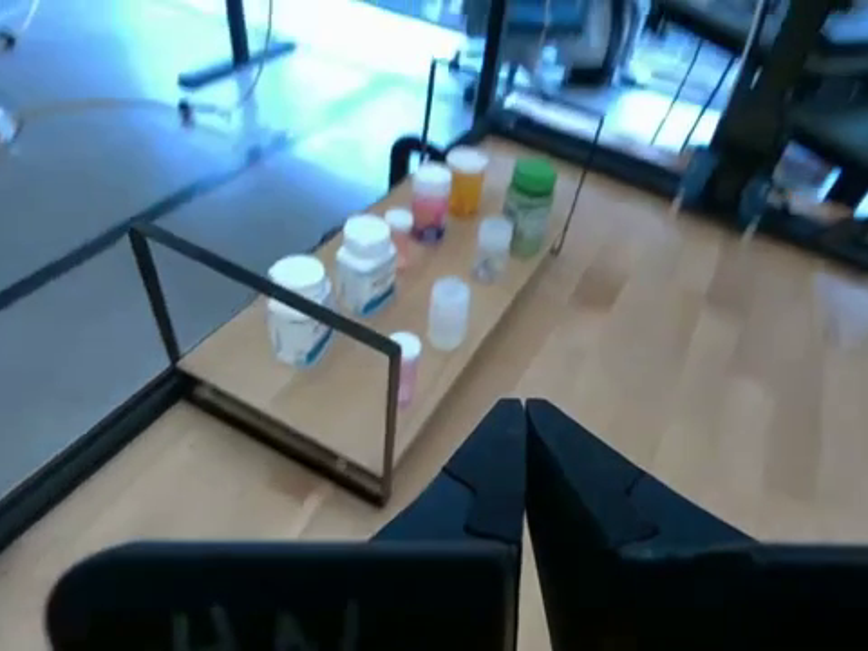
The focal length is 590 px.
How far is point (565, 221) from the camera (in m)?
0.701
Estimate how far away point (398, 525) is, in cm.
6.3
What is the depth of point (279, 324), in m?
0.465
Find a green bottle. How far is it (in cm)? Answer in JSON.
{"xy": [532, 179], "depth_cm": 57.8}
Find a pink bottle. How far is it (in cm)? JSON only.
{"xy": [433, 174], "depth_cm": 58.0}
